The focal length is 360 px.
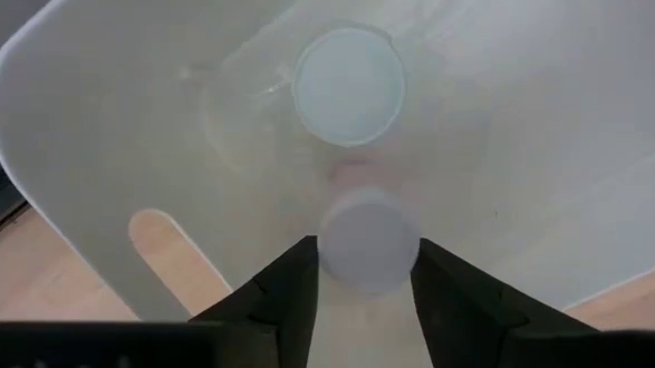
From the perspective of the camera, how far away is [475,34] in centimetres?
13.7

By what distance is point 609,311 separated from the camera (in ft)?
0.539

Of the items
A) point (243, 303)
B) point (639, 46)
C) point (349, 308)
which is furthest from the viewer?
point (349, 308)

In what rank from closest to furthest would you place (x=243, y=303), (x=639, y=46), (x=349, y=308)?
(x=243, y=303) < (x=639, y=46) < (x=349, y=308)

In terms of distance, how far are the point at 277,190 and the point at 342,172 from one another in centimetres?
3.0

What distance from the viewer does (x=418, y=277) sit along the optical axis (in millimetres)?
93

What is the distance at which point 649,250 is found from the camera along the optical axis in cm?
15.5

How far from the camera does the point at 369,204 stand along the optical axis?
0.289ft

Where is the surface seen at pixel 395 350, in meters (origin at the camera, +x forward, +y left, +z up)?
(0.181, -0.035, -0.085)

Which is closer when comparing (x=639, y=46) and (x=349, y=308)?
(x=639, y=46)

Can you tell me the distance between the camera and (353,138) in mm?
85

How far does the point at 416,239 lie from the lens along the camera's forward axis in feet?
0.293

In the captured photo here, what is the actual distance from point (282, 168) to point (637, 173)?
148 mm

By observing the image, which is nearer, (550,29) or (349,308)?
(550,29)

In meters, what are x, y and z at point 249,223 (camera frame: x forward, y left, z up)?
(0.166, 0.036, -0.018)

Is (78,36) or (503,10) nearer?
(78,36)

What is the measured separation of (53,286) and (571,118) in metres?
0.259

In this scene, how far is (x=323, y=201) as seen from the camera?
0.160m

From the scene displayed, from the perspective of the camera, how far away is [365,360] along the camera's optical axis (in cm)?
18.4

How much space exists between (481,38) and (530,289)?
114 mm

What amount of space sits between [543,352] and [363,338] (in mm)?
145

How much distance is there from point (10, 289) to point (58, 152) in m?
0.161

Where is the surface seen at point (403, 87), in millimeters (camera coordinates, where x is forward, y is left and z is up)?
(81, -17, 22)
